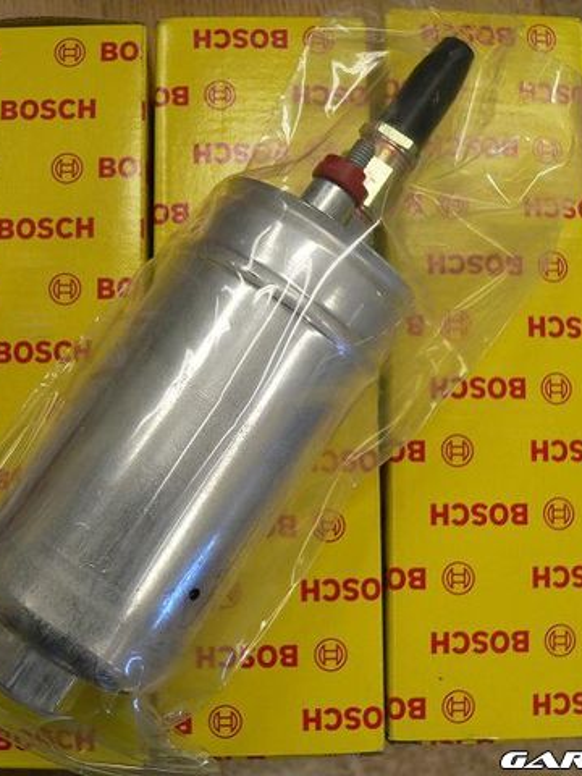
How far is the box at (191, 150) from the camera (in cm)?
35.6
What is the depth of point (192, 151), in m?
0.32
